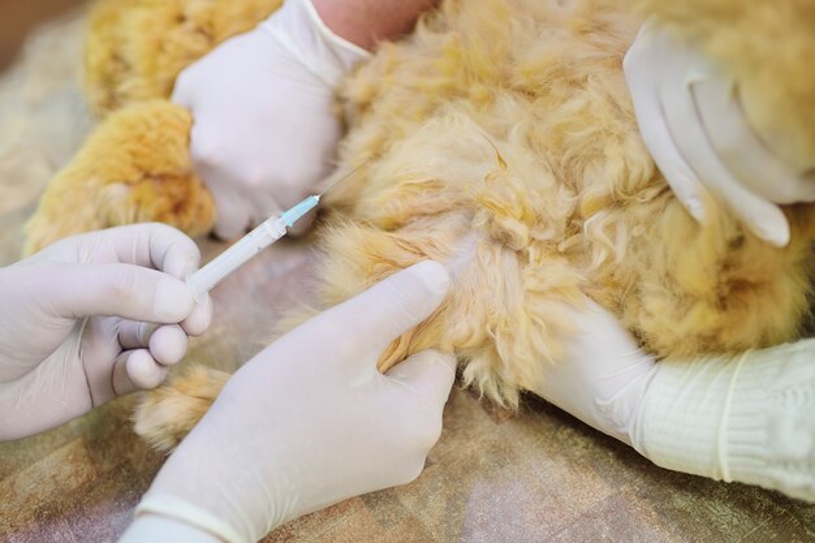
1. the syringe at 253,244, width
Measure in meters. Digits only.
0.009
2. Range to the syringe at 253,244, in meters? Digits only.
0.460
